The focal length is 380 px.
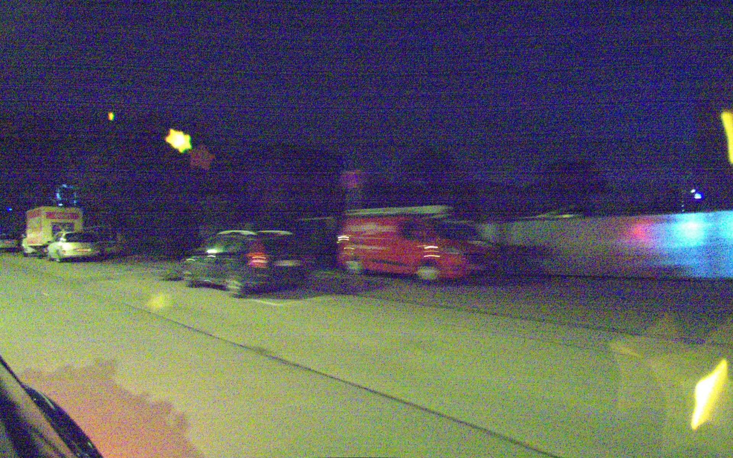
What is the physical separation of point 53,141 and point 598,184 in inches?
2571

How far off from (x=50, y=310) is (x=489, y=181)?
33.2m

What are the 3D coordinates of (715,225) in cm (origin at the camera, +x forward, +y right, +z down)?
(1047, 975, -5)

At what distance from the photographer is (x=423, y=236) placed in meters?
10.6

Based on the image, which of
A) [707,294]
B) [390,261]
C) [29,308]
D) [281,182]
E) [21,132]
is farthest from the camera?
[21,132]

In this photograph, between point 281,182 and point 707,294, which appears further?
point 281,182

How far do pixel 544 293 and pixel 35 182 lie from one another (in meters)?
47.8

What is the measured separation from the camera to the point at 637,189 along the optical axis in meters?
74.4

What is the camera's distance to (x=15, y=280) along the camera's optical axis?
1330cm

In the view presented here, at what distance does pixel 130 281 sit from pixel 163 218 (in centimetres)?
1043

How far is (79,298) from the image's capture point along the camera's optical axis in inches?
356

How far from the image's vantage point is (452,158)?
67288 millimetres

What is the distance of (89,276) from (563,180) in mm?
37239

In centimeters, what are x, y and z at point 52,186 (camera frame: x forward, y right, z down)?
(4323, -3498, -454)

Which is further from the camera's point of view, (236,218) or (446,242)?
(236,218)

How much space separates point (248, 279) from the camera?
823 centimetres

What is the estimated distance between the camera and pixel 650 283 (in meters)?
10.8

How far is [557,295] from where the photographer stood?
8558 mm

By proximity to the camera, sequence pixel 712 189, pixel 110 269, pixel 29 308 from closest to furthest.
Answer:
1. pixel 29 308
2. pixel 110 269
3. pixel 712 189

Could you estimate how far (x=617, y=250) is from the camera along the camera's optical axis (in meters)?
12.0

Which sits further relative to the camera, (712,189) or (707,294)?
(712,189)

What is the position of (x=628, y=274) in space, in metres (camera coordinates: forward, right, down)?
(11.82, 8.30, 1.42)

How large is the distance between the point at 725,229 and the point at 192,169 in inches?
897
